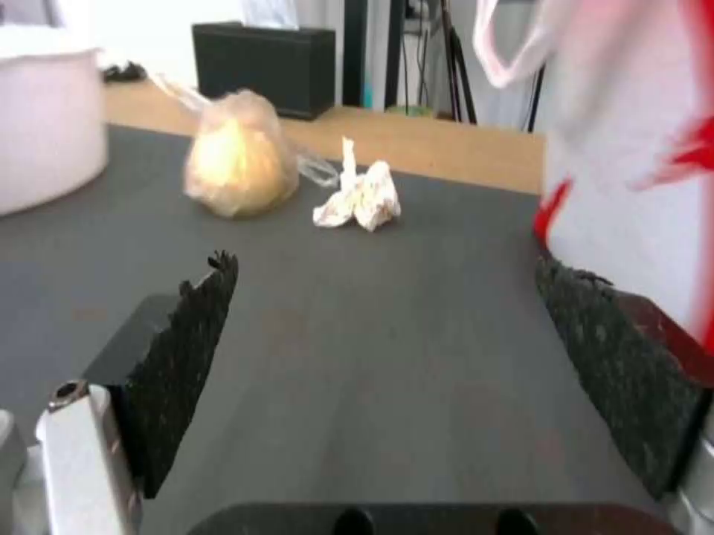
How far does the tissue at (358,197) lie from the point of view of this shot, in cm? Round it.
about 30 cm
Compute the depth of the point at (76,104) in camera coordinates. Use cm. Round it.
about 32 cm
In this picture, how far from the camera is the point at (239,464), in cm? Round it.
about 15 cm
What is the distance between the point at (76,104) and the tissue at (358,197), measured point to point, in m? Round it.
about 0.26 m
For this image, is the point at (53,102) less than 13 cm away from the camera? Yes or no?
no
